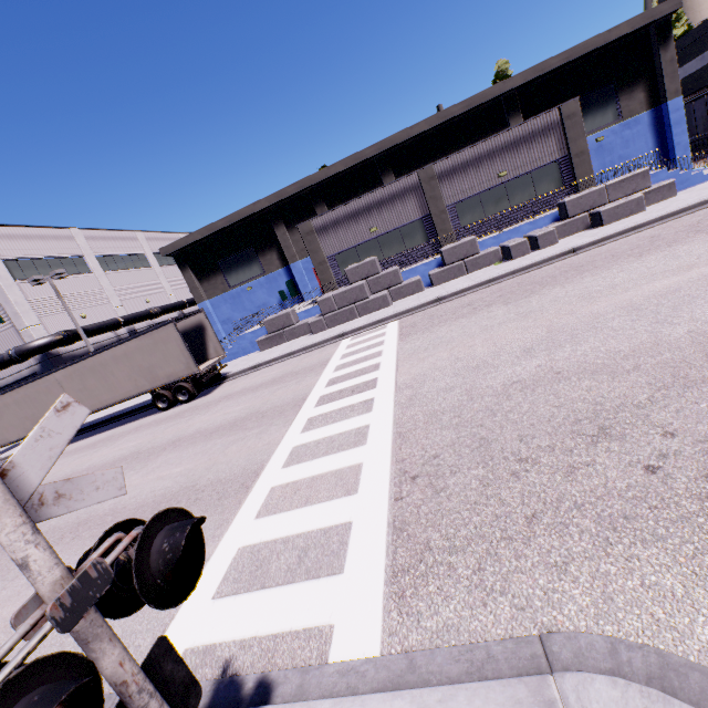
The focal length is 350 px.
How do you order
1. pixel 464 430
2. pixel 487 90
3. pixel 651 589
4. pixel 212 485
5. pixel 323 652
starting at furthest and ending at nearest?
pixel 487 90 > pixel 212 485 > pixel 464 430 > pixel 323 652 > pixel 651 589

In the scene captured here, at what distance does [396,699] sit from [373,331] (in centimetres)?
1448

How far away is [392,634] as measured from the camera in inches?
129

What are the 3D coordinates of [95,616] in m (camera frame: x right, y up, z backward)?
(-1.00, -1.02, -1.38)

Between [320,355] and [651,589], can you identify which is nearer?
[651,589]

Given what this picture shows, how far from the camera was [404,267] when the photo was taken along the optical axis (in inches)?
840

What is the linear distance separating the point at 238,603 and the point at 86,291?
116 ft

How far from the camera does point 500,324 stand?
34.0ft

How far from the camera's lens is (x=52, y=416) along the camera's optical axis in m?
1.56

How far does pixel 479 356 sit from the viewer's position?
8.71m

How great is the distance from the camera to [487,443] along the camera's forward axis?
5406 mm

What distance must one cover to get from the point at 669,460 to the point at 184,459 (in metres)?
10.5

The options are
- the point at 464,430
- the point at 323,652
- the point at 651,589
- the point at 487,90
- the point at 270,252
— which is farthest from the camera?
the point at 270,252

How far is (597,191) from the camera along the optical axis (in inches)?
704

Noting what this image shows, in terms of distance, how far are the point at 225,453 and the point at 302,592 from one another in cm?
585

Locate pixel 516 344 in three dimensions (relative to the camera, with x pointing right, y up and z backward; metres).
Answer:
(3.91, 0.23, -8.55)

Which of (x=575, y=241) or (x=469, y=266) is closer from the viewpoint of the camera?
(x=575, y=241)

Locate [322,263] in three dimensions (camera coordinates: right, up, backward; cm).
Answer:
(-207, 591, -2319)

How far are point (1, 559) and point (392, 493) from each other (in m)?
9.93

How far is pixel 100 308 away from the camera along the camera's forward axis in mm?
31422

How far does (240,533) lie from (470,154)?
73.3 feet

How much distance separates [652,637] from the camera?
2.55 m
